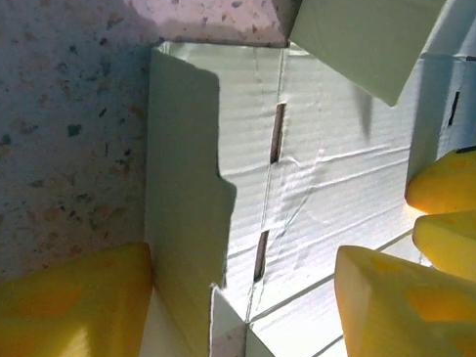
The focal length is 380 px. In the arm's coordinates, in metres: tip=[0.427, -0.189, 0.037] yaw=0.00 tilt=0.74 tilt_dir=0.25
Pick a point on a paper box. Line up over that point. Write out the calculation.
Paper box: pixel (280, 164)
Going straight down, the gripper lands at: (187, 224)
Error right in the image ~ 0.037 m
Error up in the image ~ 0.009 m
Image right, in the arm's axes = (cos(yaw), sin(yaw)) = (cos(0.00), sin(0.00)) = (1.000, 0.000)
Image up, in the arm's axes = (-sin(yaw), cos(yaw)) = (0.000, 1.000)
Move = error right * image right + error up * image up = 0.037 * (1.000, 0.000) + 0.009 * (0.000, 1.000) = (0.037, 0.009) m
New position = tip + move = (0.427, -0.189) + (0.037, 0.009) = (0.464, -0.180) m
Distance to move = sqrt(0.037**2 + 0.009**2) = 0.038 m
Lined up before the move (within 0.02 m)? 0.038 >= 0.02, so no
